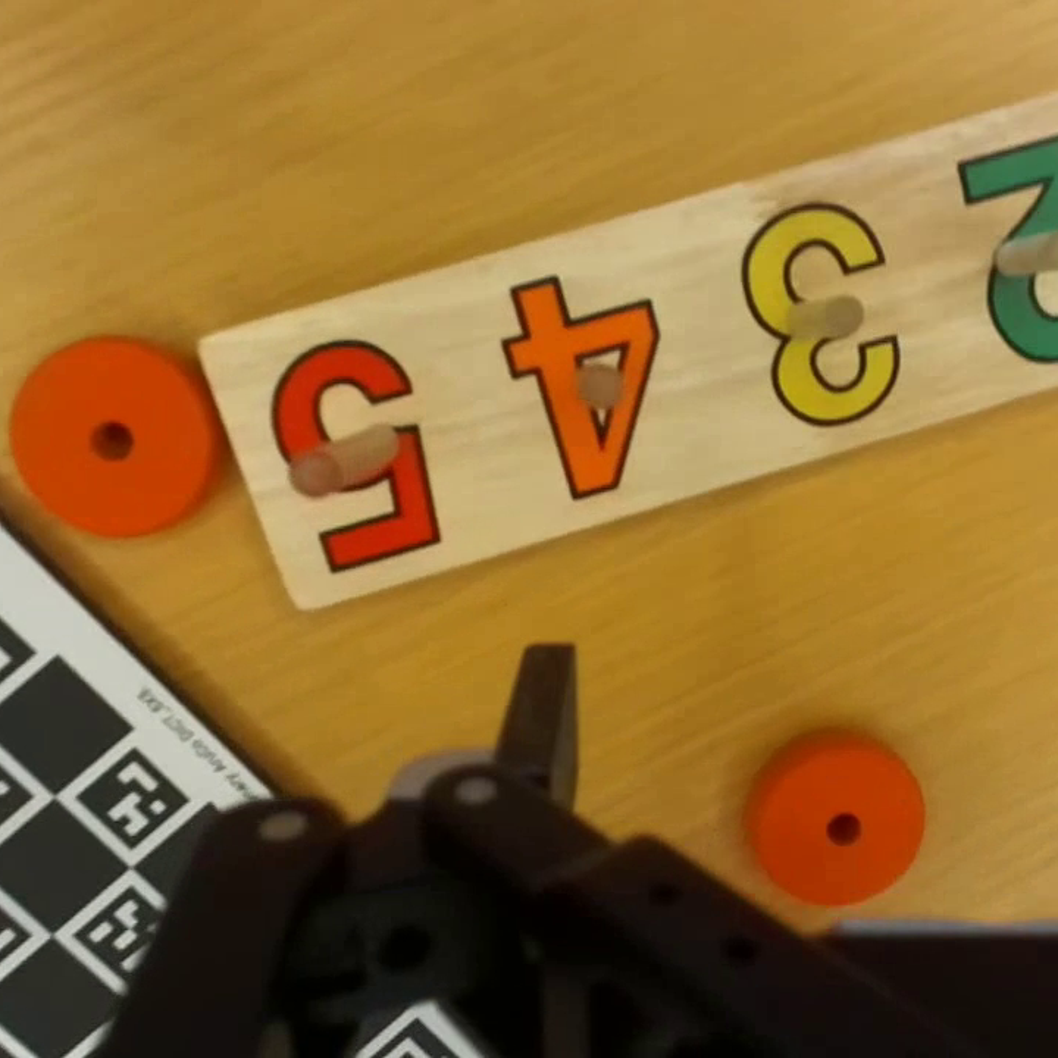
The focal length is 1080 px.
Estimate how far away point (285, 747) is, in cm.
21.7
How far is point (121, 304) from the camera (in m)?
0.199
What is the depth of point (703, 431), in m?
0.202
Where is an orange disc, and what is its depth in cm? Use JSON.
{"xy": [115, 420], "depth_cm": 19.3}
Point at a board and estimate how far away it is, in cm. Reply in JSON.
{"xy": [443, 354], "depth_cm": 19.5}
